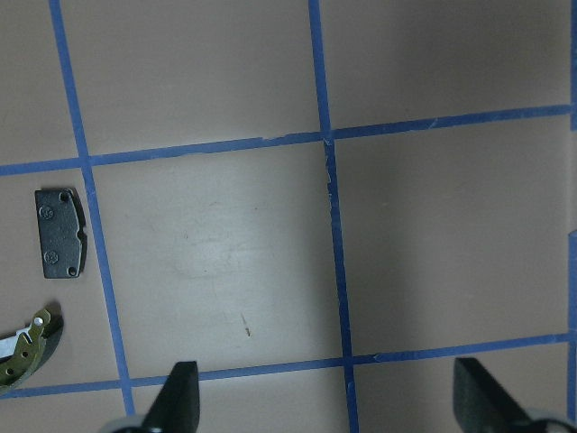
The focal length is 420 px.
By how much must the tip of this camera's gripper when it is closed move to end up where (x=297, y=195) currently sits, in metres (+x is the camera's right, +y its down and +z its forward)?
(-0.006, -0.080, 0.257)

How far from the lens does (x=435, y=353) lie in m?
0.45

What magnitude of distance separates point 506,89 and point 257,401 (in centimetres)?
40.8

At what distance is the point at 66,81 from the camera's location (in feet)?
1.31

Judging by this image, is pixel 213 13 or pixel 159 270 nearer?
pixel 213 13

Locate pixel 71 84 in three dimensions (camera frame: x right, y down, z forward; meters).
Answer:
(-0.209, -0.128, 0.399)

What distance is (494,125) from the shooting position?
40.7 cm

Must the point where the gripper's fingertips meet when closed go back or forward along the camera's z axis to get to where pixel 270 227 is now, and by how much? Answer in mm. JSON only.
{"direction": "forward", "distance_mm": 262}

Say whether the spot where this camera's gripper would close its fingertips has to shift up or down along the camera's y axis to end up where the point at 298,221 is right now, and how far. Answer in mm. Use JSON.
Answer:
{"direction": "up", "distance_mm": 54}

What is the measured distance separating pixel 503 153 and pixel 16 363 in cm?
53.1

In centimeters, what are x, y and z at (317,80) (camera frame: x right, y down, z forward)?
(2.6, -13.1, 39.9)

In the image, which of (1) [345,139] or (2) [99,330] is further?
(2) [99,330]

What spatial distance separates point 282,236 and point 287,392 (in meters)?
0.17

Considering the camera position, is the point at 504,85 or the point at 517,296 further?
the point at 517,296

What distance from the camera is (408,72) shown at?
1.306ft

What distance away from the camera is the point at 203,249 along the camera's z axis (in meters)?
0.43

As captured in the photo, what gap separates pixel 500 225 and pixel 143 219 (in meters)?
0.36

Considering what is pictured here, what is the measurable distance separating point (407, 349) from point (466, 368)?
33.0cm

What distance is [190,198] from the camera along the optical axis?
417mm

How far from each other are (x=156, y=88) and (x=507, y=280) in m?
0.40

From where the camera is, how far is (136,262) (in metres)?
0.43

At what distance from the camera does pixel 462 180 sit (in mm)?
415

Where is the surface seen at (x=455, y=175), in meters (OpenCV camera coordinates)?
(0.163, -0.042, 0.414)

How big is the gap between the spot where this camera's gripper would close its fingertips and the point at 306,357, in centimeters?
30.0

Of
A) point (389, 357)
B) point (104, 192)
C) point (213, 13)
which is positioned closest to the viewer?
point (213, 13)

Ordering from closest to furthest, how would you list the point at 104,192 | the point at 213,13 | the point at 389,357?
the point at 213,13 → the point at 104,192 → the point at 389,357

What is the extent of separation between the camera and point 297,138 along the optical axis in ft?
1.34
